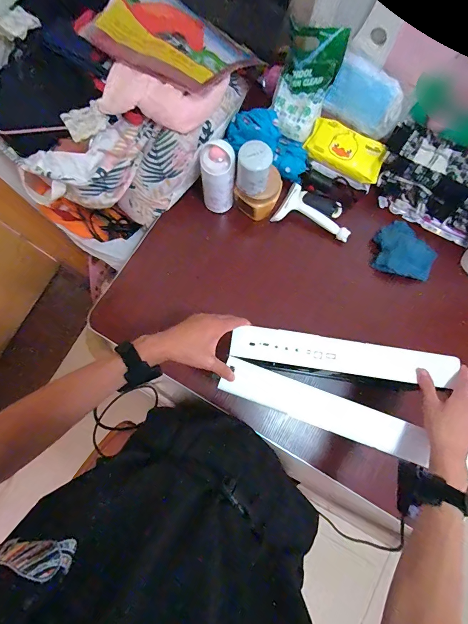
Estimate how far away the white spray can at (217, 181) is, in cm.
70.4
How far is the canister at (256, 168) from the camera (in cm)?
64.6
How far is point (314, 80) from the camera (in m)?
0.71
